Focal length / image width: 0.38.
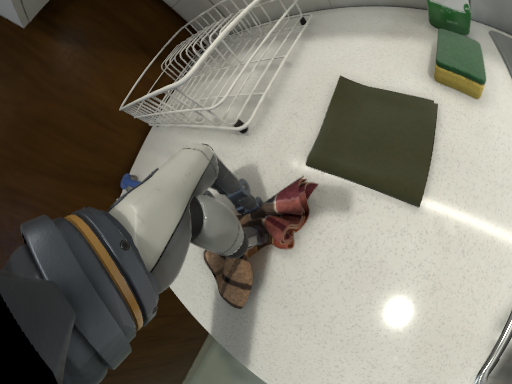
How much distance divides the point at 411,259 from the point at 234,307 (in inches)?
6.71

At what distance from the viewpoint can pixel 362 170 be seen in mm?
158

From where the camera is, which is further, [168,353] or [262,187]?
[168,353]

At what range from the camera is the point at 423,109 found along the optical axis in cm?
13.5

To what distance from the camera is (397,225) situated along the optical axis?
0.133 metres

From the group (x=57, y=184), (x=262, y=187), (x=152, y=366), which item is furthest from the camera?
(x=152, y=366)

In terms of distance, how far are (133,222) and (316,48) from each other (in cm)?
34.2

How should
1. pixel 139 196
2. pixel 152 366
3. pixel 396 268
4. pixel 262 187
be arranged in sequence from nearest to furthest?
pixel 139 196
pixel 396 268
pixel 262 187
pixel 152 366

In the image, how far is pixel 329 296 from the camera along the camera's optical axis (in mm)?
145

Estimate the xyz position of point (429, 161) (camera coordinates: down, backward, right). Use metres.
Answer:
(-0.027, -0.123, 0.152)

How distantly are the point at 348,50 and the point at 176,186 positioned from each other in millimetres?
299

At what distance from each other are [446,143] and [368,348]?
0.650ft

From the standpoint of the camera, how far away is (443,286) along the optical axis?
3.62 inches

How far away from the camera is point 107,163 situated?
0.458 m

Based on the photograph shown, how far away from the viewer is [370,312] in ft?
0.396

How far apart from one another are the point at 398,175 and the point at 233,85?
0.618 feet

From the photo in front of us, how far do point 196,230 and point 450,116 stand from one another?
9.91 inches

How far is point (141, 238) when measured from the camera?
0.212ft

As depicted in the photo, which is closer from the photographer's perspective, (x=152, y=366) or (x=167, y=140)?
(x=167, y=140)

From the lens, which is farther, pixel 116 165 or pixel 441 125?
pixel 116 165

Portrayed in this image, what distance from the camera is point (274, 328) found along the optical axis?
159mm

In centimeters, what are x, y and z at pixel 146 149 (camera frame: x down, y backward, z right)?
(-11.8, -47.8, -30.4)

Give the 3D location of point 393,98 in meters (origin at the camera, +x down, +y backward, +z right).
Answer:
(-0.100, -0.157, 0.147)
